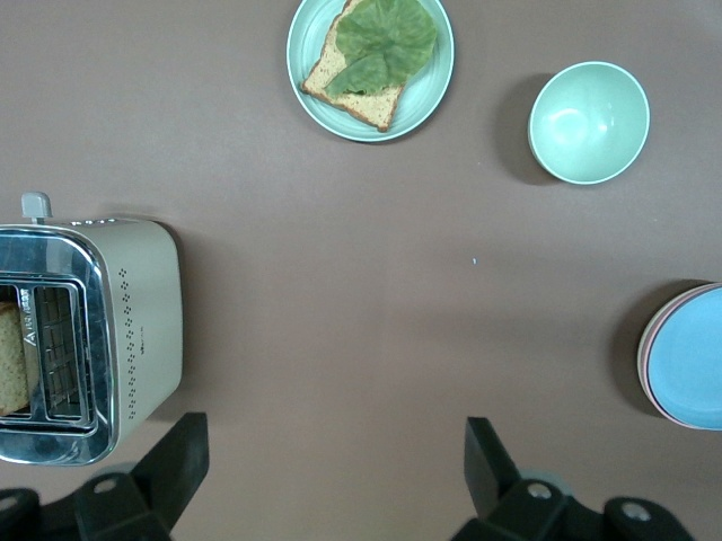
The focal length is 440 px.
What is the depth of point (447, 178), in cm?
56.1
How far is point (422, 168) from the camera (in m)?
0.56
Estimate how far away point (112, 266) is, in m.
0.43
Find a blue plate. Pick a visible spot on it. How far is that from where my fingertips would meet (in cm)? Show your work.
Where the fingertips would meet: at (337, 440), depth ≈ 16.4 cm
Blue plate: at (693, 361), depth ≈ 57.4 cm
Ahead = object depth - fingertip depth = 57.4 - 16.4 = 41.0 cm
Right of the fingertips ≈ 44.6 cm
Down from the fingertips ≈ 5.2 cm
Distance = √(ahead² + right² + down²) = √(41.0² + 44.6² + 5.2²) = 60.8 cm
